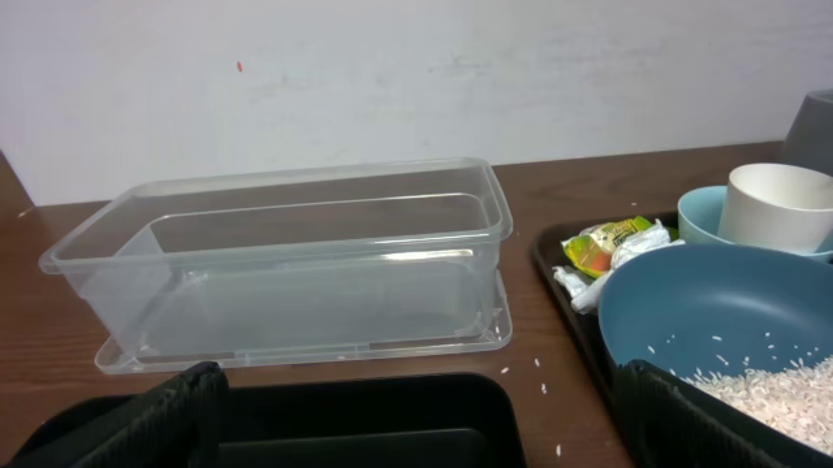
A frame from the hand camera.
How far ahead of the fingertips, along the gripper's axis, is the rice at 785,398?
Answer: Approx. 11.5 centimeters.
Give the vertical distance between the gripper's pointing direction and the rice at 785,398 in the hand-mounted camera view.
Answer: 12.9 centimeters down.
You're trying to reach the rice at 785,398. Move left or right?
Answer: Right.
